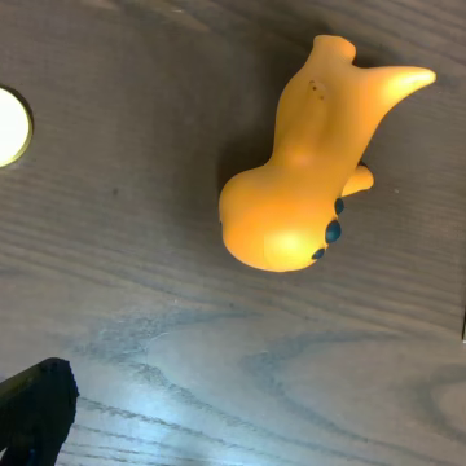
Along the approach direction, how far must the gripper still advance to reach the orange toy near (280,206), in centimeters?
approx. 13 centimeters

